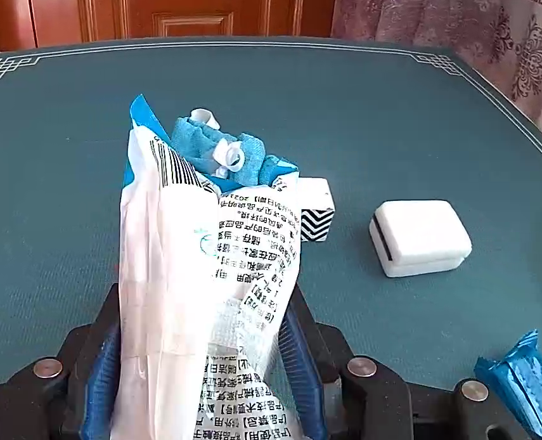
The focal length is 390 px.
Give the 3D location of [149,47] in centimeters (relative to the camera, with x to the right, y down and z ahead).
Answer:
(-15.7, -23.1, 46.6)

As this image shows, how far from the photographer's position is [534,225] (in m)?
0.300

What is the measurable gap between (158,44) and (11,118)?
235mm

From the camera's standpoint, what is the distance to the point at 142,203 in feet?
0.313

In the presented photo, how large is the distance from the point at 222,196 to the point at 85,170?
0.226 m

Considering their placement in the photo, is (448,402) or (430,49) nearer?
(448,402)

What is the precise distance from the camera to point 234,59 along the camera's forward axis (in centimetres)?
45.6

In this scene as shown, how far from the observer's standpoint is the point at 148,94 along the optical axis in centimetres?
37.5

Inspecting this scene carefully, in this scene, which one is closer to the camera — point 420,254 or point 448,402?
point 448,402

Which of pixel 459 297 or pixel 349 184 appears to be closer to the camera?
pixel 459 297

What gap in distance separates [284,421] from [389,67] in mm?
516

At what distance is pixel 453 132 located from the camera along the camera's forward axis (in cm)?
39.2

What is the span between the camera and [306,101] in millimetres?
398

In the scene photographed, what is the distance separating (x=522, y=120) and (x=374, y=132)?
0.886 feet

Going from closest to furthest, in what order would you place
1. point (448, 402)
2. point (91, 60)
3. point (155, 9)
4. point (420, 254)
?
point (448, 402)
point (420, 254)
point (91, 60)
point (155, 9)

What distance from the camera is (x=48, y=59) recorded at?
426 millimetres

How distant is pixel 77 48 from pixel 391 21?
1.585 feet

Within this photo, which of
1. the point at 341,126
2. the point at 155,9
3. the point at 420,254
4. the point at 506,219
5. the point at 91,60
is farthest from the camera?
the point at 155,9

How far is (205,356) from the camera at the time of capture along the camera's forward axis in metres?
0.083

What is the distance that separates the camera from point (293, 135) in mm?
349

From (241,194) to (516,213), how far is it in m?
0.311

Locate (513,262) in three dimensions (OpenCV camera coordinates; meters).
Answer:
(0.194, 0.036, 0.266)

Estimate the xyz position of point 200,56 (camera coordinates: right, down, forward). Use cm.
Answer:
(-8.5, -20.6, 45.5)
